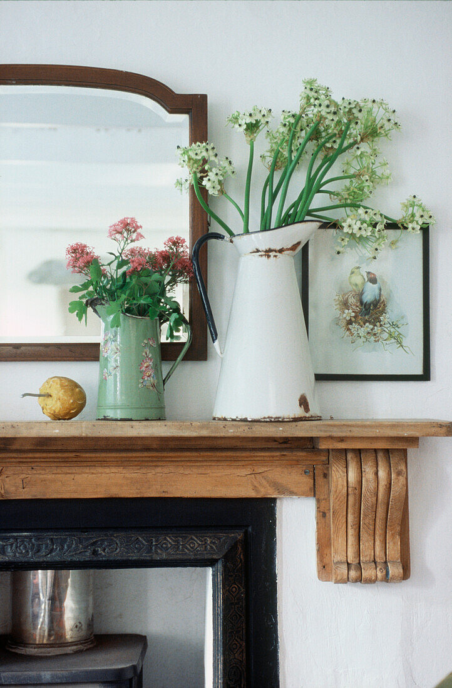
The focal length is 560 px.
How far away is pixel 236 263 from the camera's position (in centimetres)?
137

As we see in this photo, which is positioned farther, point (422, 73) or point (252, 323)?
point (422, 73)

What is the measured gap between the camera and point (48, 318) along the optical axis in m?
1.34

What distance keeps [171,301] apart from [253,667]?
81cm

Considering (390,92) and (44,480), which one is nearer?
(44,480)

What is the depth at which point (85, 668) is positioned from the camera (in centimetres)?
125

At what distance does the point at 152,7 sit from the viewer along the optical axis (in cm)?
142

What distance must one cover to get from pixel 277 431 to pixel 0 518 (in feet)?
2.06

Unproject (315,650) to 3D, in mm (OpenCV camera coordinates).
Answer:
(194, 667, 1224)

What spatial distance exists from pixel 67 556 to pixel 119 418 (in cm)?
33

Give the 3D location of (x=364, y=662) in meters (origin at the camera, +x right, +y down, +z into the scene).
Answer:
(0.30, 0.69, 1.22)

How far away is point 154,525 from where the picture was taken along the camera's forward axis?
1.23 metres

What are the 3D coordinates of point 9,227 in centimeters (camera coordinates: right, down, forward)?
(-52, -28, 136)

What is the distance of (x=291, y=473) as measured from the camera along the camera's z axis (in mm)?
1229

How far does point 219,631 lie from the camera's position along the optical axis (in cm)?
121

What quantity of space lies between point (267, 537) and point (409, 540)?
0.32 metres

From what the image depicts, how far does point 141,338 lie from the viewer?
1203 mm

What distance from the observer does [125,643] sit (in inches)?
54.6

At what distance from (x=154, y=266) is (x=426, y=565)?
2.98ft

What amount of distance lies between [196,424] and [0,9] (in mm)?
1154
